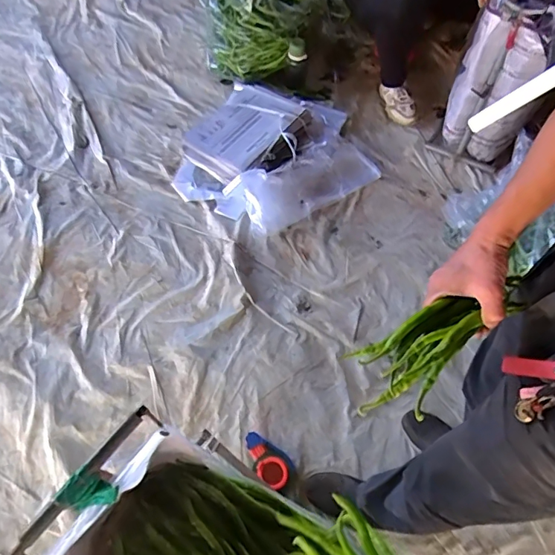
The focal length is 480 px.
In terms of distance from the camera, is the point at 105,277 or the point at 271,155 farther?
the point at 271,155

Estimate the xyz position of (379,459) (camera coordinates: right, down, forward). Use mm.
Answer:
(258, 461, 1209)

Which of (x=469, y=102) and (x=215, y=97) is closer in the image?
(x=469, y=102)

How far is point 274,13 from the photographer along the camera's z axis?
1.70 m

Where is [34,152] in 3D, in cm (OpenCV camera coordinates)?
(-85.1, -43.7, 167.0)

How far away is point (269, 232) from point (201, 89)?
2.440 feet

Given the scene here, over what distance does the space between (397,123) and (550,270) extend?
1266mm

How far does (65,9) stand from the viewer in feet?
6.67

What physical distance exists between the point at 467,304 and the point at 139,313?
3.371 ft

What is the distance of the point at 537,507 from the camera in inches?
23.82

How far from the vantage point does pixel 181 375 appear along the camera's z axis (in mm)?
1296

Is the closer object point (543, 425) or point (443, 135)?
point (543, 425)

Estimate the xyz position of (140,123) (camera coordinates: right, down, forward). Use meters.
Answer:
(-0.513, -0.575, 1.783)

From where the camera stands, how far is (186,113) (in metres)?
1.81

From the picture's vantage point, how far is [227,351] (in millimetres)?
1346

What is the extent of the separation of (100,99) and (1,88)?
14.01 inches

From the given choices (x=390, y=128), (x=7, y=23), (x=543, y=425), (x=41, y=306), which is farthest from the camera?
(x=7, y=23)

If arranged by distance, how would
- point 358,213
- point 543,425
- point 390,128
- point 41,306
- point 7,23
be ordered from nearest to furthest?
point 543,425, point 41,306, point 358,213, point 390,128, point 7,23

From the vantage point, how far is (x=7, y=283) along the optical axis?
1417 millimetres

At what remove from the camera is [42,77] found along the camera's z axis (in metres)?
1.81

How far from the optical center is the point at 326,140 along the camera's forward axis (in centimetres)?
167.7

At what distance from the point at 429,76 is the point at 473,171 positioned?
0.50m

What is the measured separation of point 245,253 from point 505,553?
1.02 m
